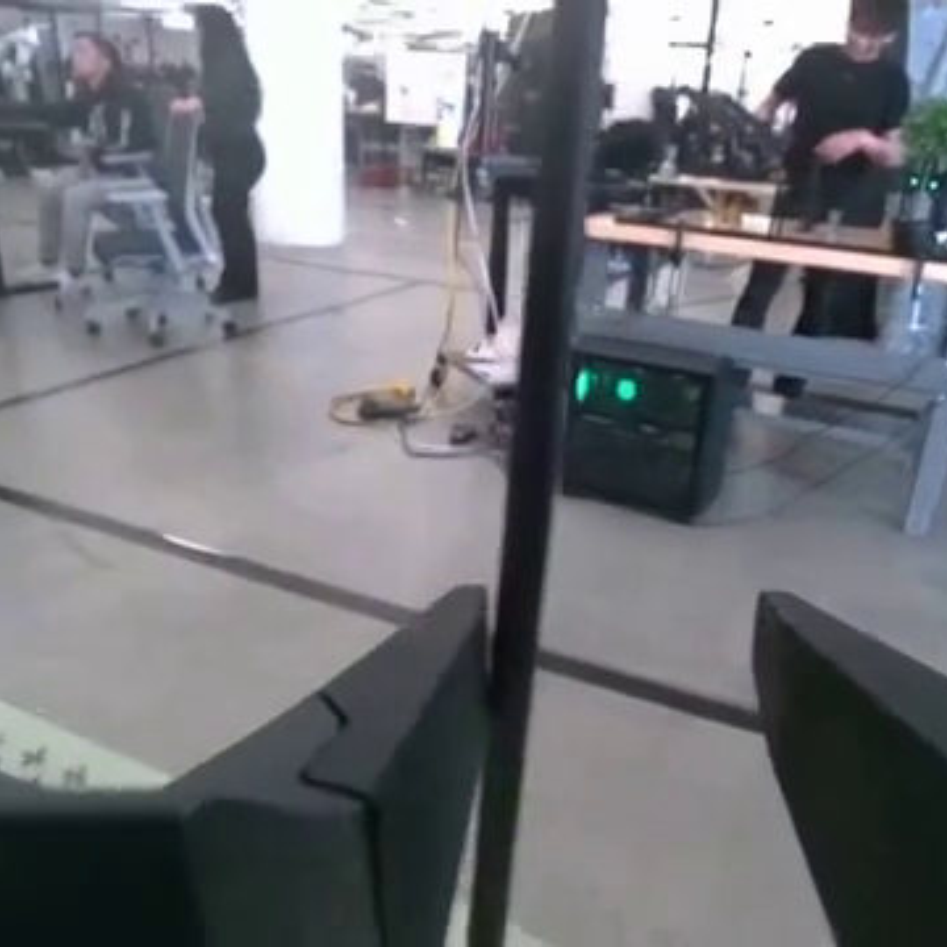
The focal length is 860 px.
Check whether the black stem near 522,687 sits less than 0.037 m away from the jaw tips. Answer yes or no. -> Yes
